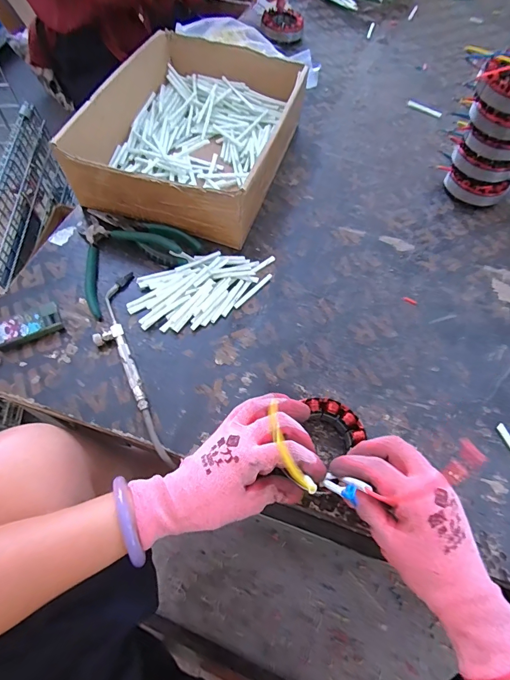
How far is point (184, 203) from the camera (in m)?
0.486
